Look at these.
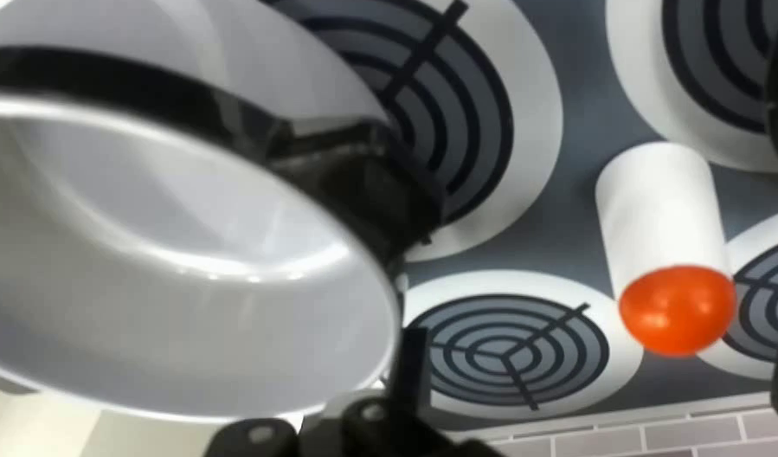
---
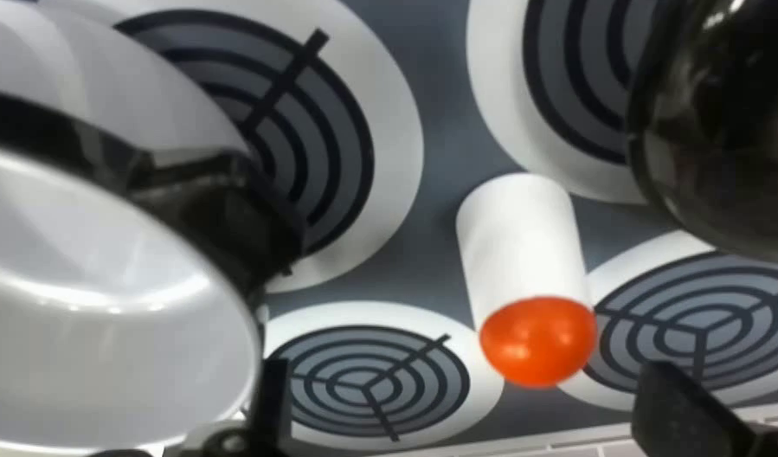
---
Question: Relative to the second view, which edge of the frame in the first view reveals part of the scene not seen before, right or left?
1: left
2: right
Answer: 1

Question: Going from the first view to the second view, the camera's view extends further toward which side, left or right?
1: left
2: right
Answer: 2

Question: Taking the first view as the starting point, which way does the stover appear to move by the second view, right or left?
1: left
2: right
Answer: 1

